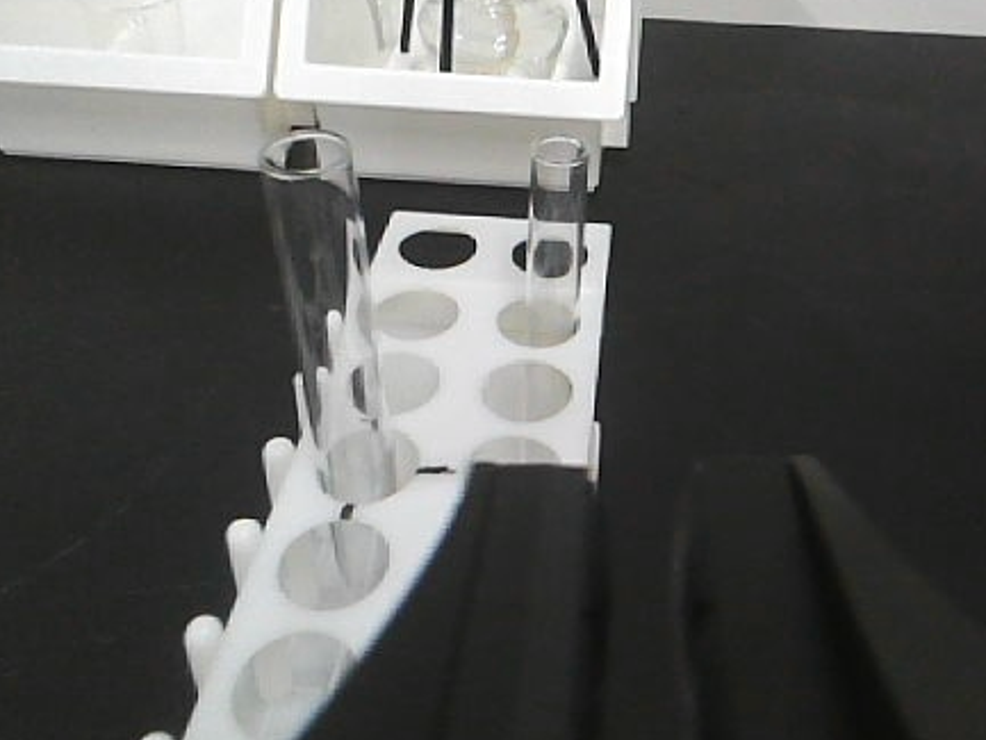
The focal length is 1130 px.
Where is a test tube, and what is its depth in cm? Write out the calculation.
Pixel: (310, 185)
Endpoints: (291, 323), (370, 309)
Span in the image = √((370 - 291)² + (323 - 309)²) = 80 px
Real span ≈ 1.6 cm
Distance from the camera = focal length × real span / span in the image = 1130 × 1.6 / 80 = 22.6 cm
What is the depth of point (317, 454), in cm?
25.8
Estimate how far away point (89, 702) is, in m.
0.318
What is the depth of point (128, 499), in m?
0.379
